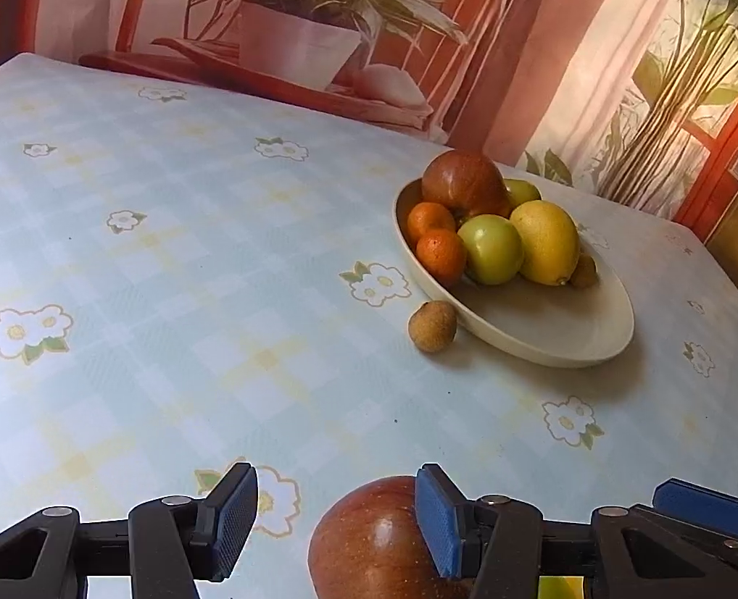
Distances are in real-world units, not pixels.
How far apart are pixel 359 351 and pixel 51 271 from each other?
177mm

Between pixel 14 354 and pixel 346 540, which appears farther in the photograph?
pixel 14 354

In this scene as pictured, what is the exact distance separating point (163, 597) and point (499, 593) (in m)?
0.05

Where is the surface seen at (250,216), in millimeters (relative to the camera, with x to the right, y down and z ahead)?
(-78, -55, 349)

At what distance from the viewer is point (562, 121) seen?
2.190 feet

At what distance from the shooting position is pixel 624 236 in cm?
54.9

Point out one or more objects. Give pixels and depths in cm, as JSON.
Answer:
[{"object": "red apple", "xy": [464, 180], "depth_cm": 36.9}, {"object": "table", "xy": [90, 292], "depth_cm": 25.9}, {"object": "lemon", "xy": [546, 241], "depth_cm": 36.2}, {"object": "green apple", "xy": [491, 247], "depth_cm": 34.1}, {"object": "cream bowl", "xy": [562, 329], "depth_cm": 36.4}, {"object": "small brown fruit", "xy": [432, 325], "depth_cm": 29.6}]

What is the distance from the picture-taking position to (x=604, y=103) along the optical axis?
646mm

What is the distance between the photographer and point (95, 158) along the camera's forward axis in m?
0.35

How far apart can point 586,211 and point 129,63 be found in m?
0.56

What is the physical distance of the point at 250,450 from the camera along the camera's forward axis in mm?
227

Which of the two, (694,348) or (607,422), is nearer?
(607,422)

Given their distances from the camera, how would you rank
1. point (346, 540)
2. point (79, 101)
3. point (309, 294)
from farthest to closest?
point (79, 101), point (309, 294), point (346, 540)

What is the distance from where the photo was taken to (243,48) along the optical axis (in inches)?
22.47

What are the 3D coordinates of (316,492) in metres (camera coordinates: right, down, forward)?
(-0.022, 0.083, 0.223)

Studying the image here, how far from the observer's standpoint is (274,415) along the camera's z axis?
0.804ft

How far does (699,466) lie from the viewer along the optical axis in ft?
1.04

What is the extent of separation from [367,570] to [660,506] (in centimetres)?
15.5
